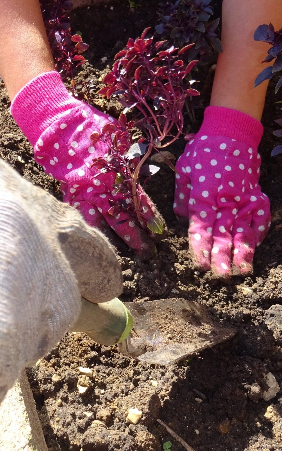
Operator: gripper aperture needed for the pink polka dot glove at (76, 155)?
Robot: 9.0 centimeters
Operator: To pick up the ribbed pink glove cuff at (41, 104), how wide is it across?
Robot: 6.9 centimeters
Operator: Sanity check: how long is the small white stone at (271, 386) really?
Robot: 2.7 centimeters
